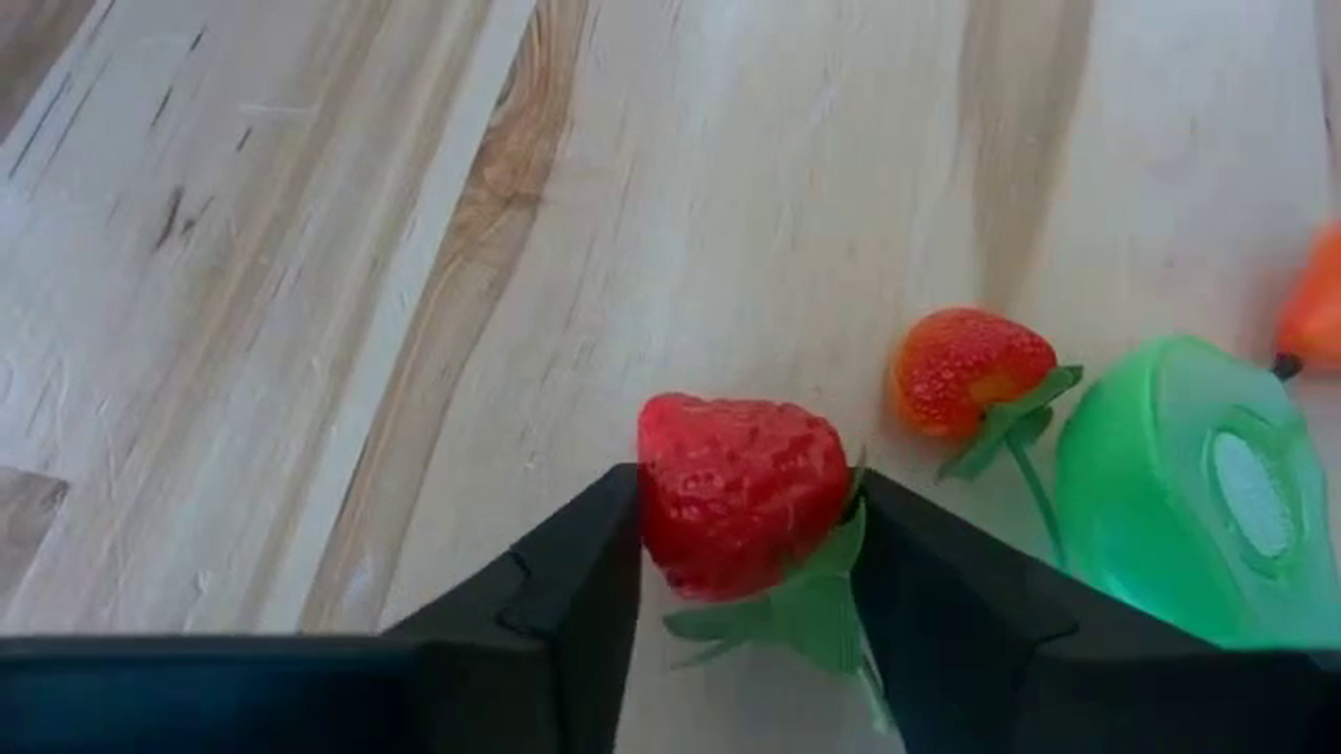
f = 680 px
Q1. what is distance between the small red fruit near column 971, row 359 and the red strawberry near column 742, row 463
A: 2.8 cm B: 1.6 cm C: 4.7 cm
A1. C

Q2. What would you say the width of the small red fruit near column 971, row 359 is in centimetres?
A2. 2.6 cm

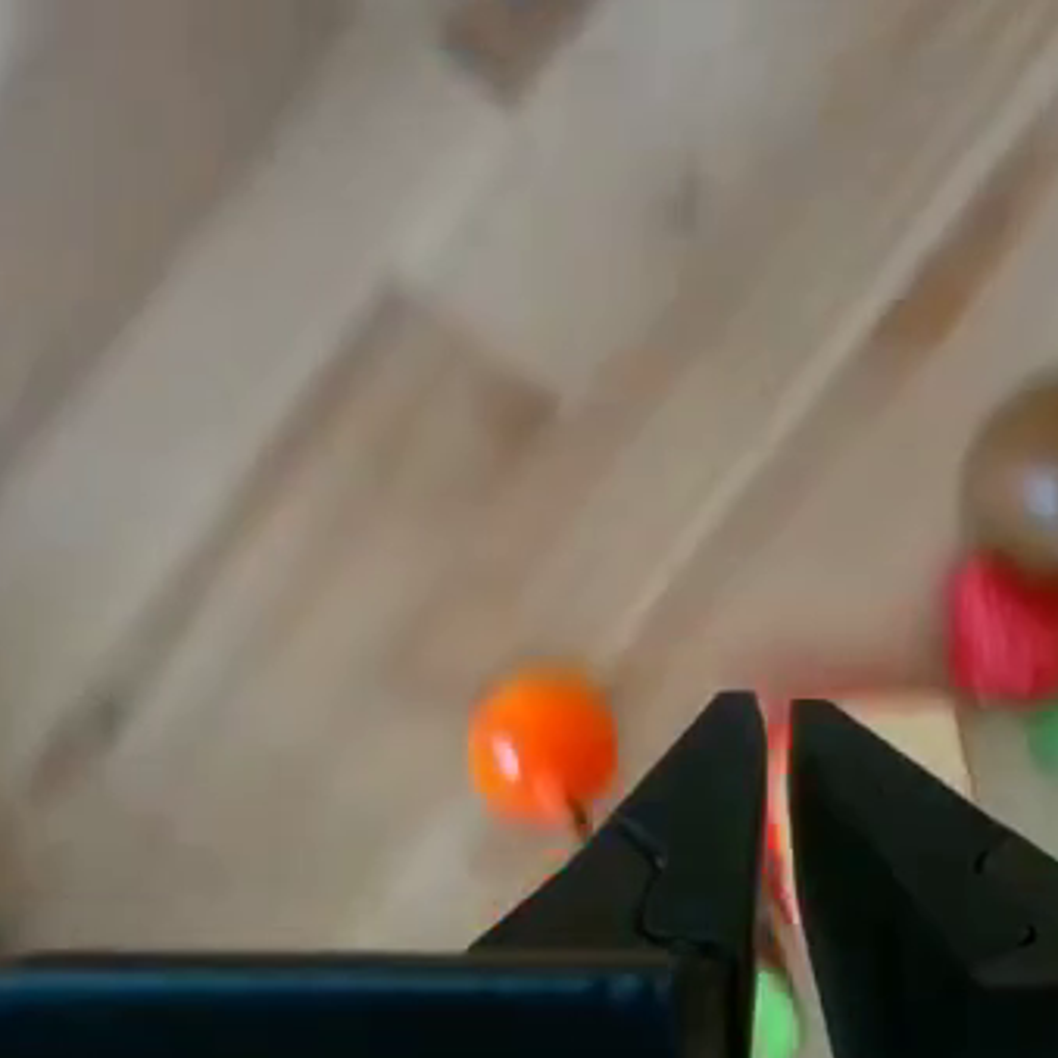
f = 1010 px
Q3. What would you say the width of the small orange fruit near column 538, row 734 is?
A: 15.1 cm B: 6.9 cm C: 3.1 cm D: 1.4 cm
A3. C

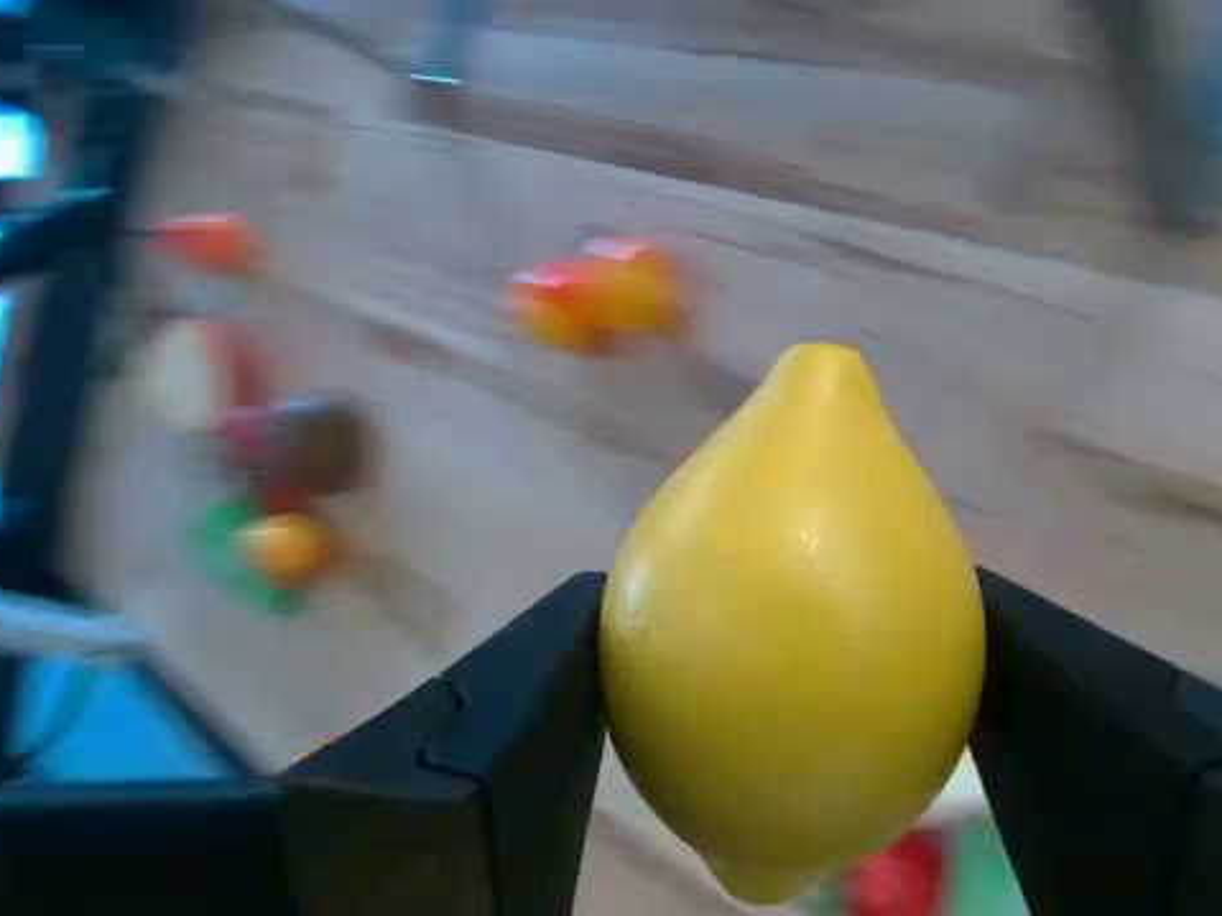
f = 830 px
Q4. What would you say the width of the yellow lemon near column 789, row 613 is?
A: 4.3 cm B: 13.8 cm C: 7.7 cm
A4. A

